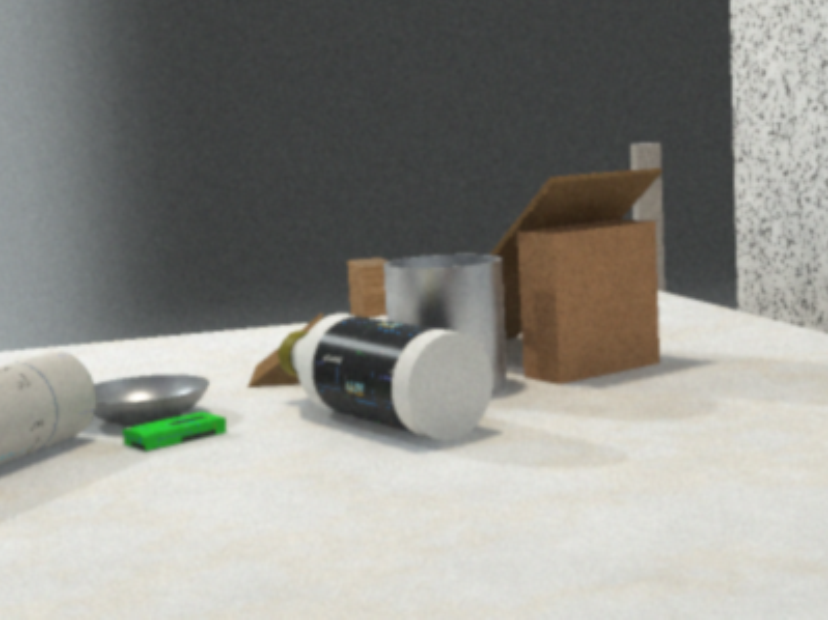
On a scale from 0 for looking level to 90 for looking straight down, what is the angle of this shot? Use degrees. 9°
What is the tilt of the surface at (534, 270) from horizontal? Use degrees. 90°
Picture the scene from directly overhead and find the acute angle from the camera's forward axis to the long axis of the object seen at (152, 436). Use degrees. 49°
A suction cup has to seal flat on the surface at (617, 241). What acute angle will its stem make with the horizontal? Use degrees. 0°
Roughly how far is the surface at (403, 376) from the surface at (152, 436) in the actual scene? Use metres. 0.152 m
